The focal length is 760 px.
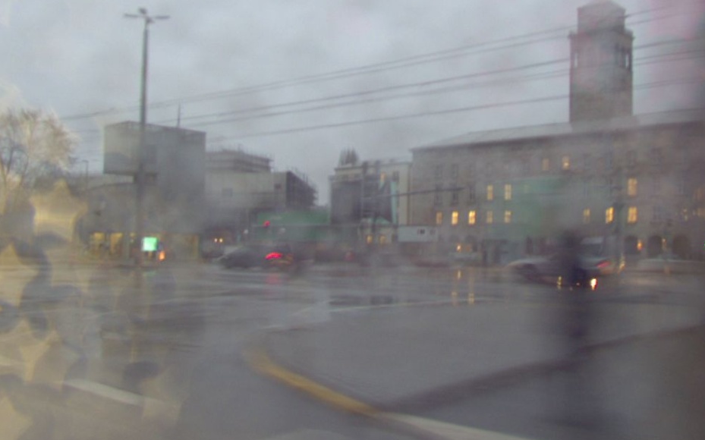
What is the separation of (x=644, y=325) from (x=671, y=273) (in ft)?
129

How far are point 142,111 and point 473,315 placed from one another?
3482cm

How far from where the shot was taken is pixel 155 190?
77100 millimetres

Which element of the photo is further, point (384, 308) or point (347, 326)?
point (384, 308)

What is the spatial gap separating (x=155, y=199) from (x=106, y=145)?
296 inches

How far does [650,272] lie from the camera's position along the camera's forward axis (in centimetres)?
4756

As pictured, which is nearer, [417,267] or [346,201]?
[417,267]

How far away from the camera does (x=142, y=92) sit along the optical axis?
43.7 metres

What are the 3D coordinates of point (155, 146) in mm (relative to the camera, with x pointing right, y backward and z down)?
(-20235, -77065, -7314)

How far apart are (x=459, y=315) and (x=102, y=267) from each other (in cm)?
3240

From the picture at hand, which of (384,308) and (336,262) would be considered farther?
(336,262)

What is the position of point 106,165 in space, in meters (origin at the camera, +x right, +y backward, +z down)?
(-25.33, -77.24, -5.48)

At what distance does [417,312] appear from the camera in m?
13.6

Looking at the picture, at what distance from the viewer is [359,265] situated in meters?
69.6

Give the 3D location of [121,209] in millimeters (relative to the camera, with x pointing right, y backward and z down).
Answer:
(-23069, -75091, -1057)

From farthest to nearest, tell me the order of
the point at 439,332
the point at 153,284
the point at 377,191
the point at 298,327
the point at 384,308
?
the point at 377,191
the point at 153,284
the point at 384,308
the point at 298,327
the point at 439,332

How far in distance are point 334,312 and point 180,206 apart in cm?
6675

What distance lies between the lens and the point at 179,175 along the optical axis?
79.1 metres

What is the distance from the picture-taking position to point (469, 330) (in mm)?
10817

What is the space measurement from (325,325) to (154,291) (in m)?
29.0

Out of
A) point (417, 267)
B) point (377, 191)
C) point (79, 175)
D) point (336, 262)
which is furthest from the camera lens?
point (336, 262)

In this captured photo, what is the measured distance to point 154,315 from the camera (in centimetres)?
3899

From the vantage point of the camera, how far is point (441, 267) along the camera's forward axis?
6500 centimetres
